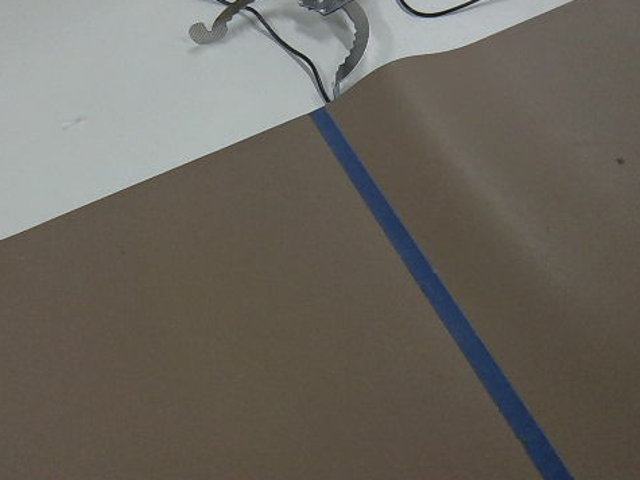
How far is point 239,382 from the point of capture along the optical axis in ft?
0.93

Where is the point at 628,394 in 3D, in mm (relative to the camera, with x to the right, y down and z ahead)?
(128, 64, 256)

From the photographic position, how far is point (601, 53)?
36.5 cm

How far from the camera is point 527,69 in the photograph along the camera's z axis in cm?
36.5

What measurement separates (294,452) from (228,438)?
0.03 metres

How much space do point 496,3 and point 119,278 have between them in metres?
0.42

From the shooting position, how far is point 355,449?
260 mm

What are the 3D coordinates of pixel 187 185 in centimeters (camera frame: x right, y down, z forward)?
(-7.3, -3.0, 35.0)

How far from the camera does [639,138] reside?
0.33 m

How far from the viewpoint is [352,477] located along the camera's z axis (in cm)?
25.4

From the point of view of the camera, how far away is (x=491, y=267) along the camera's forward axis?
0.30 m

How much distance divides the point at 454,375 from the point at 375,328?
1.64 inches

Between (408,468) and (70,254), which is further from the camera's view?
(70,254)

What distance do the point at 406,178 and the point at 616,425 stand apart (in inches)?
6.06

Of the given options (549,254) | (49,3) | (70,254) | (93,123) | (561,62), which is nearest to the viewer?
(549,254)

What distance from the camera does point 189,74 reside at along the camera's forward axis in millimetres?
556

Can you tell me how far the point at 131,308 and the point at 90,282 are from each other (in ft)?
0.10

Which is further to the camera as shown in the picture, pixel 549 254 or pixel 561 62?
pixel 561 62

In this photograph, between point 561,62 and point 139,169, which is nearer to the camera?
point 561,62

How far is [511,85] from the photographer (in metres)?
0.36

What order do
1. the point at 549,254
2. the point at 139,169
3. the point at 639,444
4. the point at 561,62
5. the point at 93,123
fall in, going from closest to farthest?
the point at 639,444
the point at 549,254
the point at 561,62
the point at 139,169
the point at 93,123

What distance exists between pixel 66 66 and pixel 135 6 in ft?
0.32

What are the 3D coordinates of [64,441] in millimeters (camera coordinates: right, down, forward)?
(-114, 89, 279)
